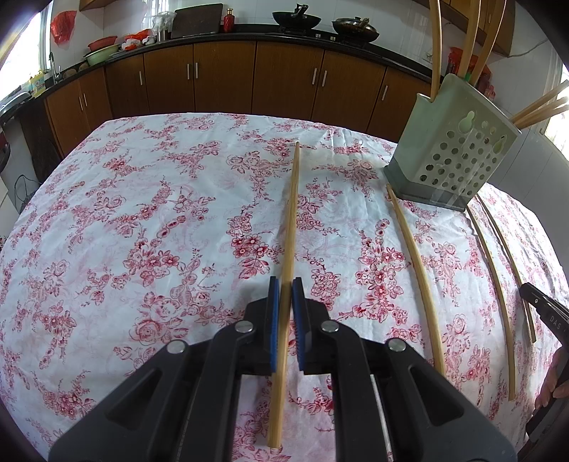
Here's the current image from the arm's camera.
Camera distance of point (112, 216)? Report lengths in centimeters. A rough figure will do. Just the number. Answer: 14
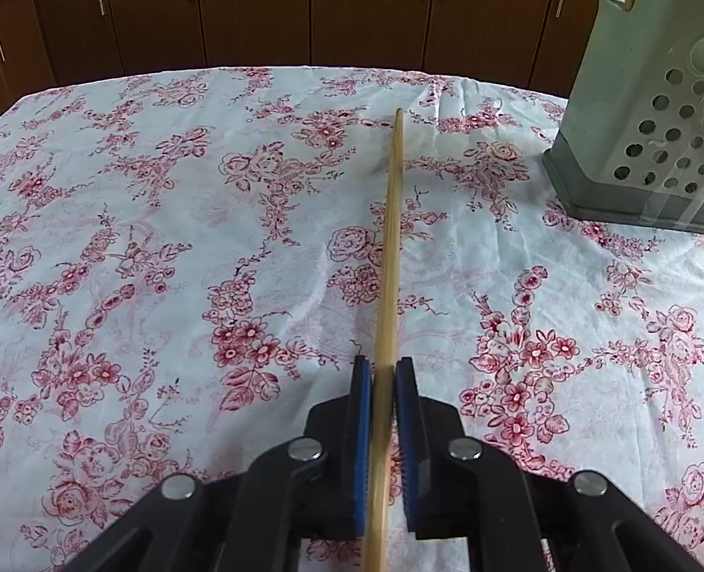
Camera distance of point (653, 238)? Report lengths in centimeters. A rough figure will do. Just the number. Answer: 17
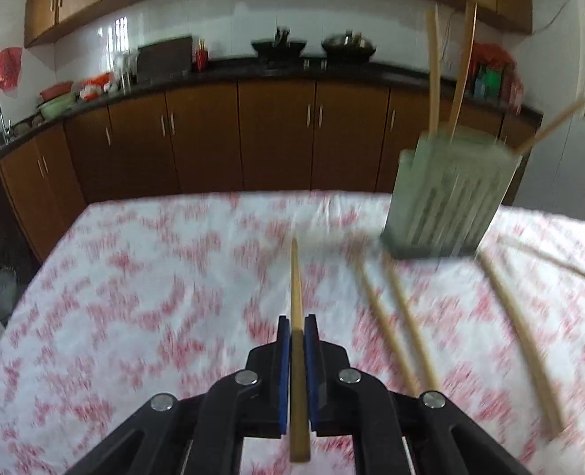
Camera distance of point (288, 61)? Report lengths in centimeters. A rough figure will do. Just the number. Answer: 124
